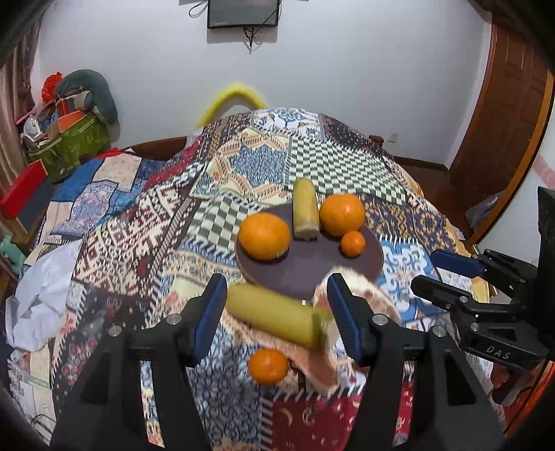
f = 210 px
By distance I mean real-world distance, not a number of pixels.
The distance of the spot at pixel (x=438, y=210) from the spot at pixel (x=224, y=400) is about 180.0 centimeters.
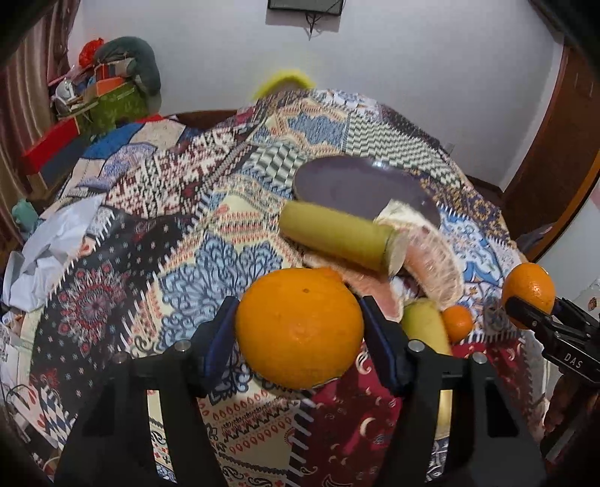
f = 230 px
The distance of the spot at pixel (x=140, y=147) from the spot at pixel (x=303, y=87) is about 99.4 centimeters.
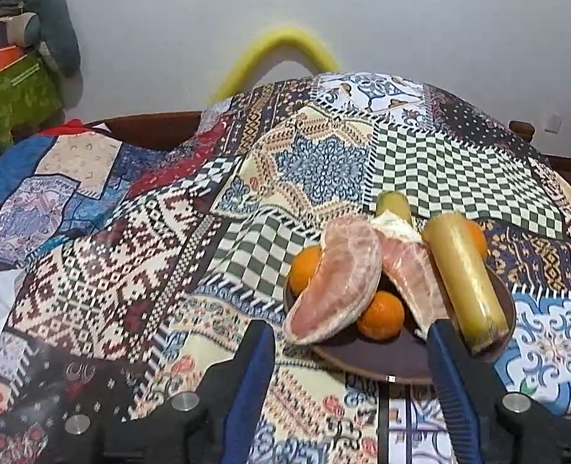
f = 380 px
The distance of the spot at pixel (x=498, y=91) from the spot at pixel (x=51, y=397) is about 171.6 centimeters.
